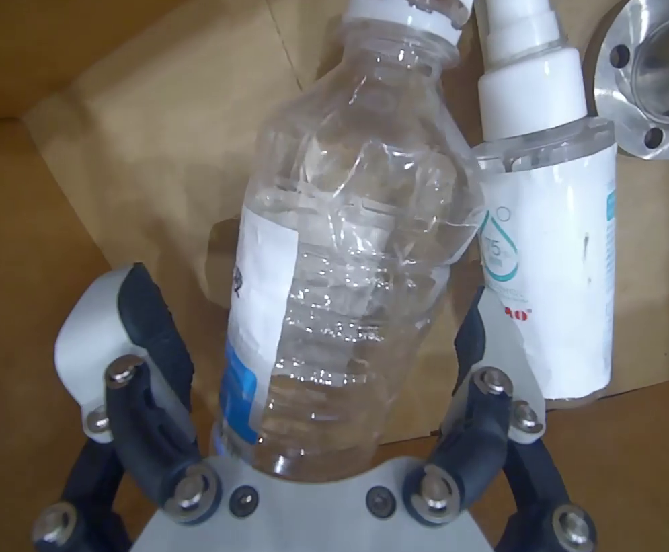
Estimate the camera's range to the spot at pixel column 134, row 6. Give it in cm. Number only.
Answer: 10.2
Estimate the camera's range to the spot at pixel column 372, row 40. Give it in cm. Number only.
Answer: 8.2
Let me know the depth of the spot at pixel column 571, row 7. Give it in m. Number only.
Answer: 0.102
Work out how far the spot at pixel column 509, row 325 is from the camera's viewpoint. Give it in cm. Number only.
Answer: 10.9
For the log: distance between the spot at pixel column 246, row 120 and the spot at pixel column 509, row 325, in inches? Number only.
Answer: 4.8
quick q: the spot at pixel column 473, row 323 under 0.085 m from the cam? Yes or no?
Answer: No
